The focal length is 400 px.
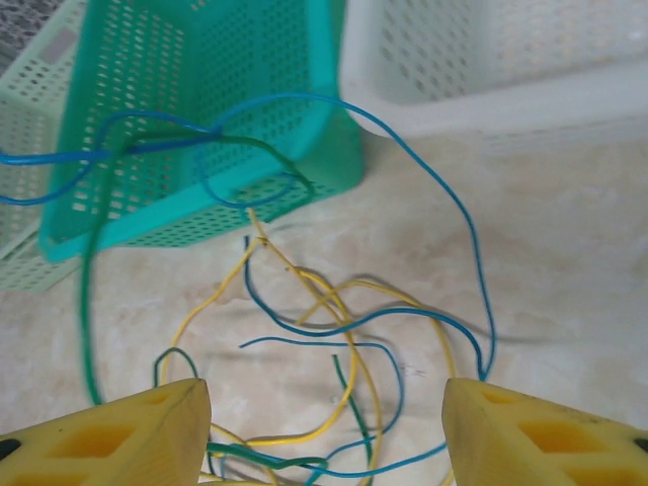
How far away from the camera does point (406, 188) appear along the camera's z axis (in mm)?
264

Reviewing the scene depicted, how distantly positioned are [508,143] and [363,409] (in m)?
0.18

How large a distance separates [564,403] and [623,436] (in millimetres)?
146

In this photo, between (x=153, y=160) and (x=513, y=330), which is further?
(x=153, y=160)

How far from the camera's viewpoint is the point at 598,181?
20.5 centimetres

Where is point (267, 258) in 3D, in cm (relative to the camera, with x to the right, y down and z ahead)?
(-4.4, 0.9, 31.3)

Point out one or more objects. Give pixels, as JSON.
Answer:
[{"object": "yellow cable", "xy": [218, 299]}]

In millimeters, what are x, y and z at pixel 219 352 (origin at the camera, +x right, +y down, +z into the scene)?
(-82, 83, 312)

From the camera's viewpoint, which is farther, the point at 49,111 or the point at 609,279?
the point at 49,111

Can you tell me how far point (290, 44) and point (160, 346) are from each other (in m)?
0.30

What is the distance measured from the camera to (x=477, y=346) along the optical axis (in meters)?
0.21

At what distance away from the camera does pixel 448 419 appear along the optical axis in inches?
3.57

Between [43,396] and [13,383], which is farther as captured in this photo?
[13,383]

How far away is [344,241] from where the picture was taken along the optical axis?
10.95 inches

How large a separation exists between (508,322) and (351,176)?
129 mm

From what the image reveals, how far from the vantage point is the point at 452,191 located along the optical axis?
0.806 ft

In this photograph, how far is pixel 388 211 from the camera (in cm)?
26.7

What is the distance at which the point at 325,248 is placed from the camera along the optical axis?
0.28m
